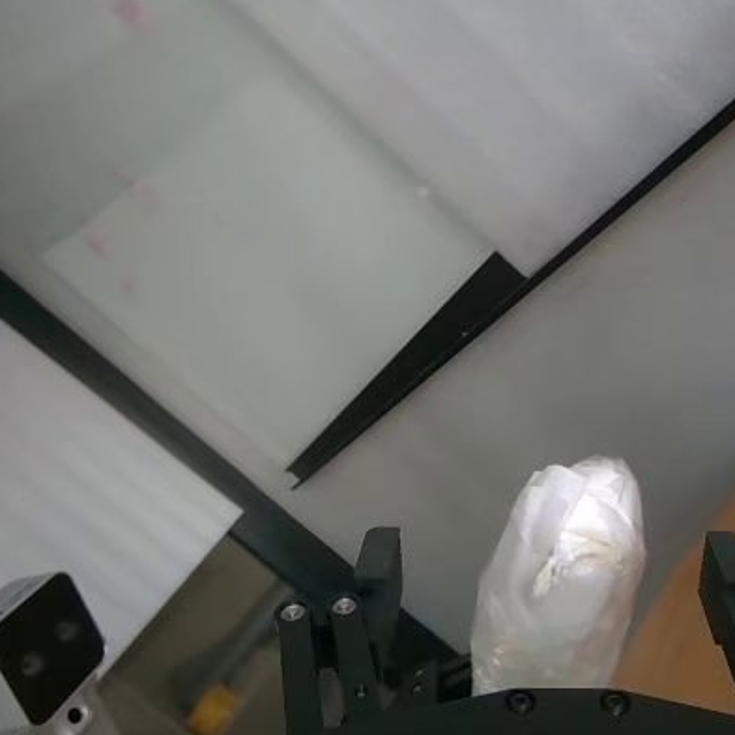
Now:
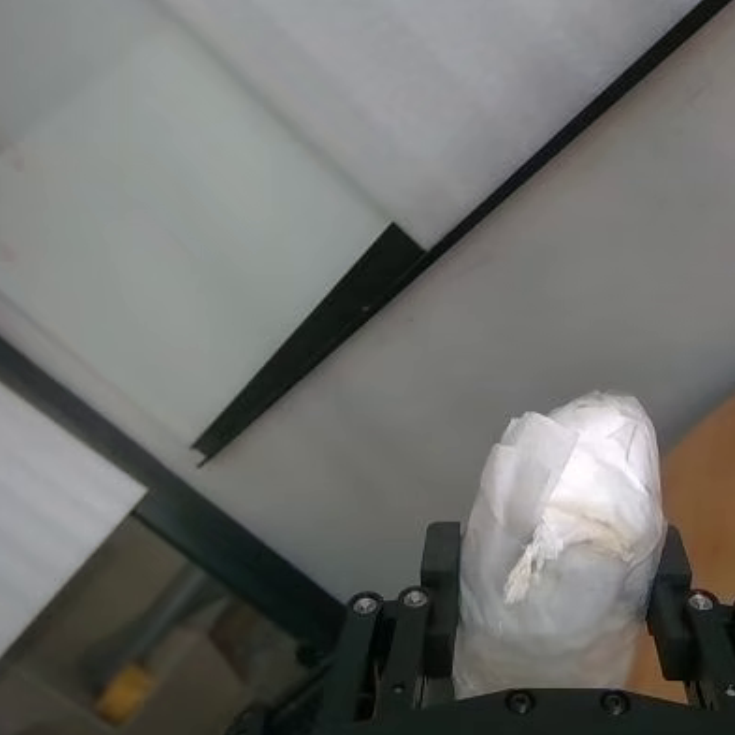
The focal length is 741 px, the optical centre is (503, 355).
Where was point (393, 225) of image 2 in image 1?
[496, 254]
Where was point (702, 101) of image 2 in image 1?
out of view
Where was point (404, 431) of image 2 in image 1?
[496, 451]
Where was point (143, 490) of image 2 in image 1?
[239, 512]
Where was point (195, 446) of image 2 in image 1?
[290, 469]
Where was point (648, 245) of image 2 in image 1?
out of view
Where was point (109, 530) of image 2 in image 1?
[208, 548]
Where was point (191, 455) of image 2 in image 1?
[286, 478]
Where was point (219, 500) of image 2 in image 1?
[309, 521]
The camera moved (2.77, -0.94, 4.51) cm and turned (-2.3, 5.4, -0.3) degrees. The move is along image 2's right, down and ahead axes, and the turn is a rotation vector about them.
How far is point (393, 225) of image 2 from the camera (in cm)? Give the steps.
Same point in image 1: (496, 254)
Lens distortion: small
With the camera's turn undone = (496, 254) rotated by (2.3, -5.4, 0.3) degrees = (426, 223)
Shift in x = 426 − 393 = 33 px
Pixels from centre = 426 − 503 = -77 px
Depth = (focal length × move right − pixels from centre × move ahead) ÷ shift = (741 × 2.77 − (-77) × 4.51) ÷ 33 = (2052.57 − (-347.27)) ÷ 33 = 2399.84 ÷ 33 = 72.7 cm
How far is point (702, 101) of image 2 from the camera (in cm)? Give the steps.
Same point in image 1: out of view, so can't triangulate
Estimated depth ≈ 49.1 cm
